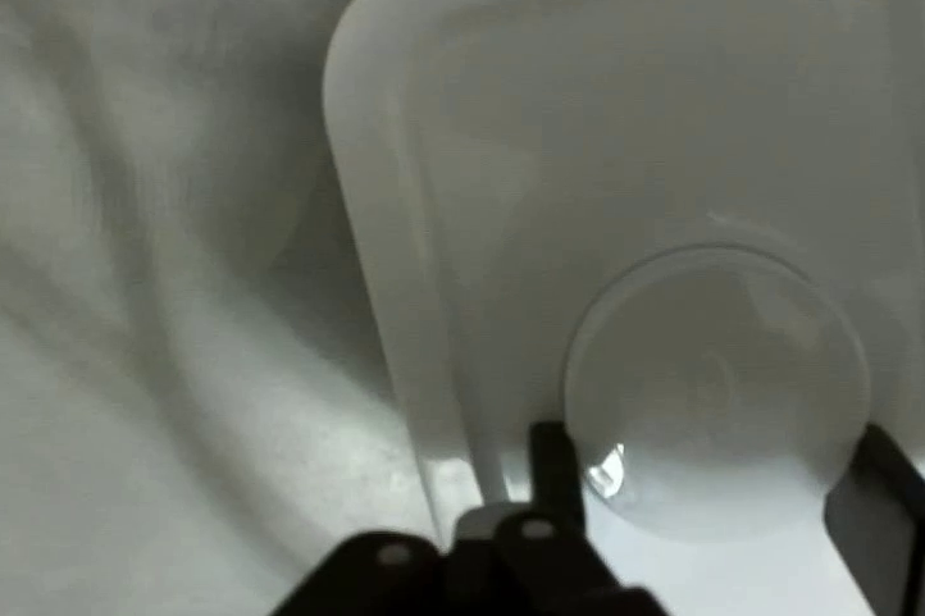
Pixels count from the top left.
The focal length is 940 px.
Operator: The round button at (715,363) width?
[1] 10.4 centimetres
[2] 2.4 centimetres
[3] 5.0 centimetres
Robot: 3
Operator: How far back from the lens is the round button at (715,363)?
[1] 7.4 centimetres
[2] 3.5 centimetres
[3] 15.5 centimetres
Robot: 3
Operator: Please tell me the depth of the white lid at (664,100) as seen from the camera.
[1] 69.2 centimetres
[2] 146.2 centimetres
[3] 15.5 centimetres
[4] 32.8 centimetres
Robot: 3
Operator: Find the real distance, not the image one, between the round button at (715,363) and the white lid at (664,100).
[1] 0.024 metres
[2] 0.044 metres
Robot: 2
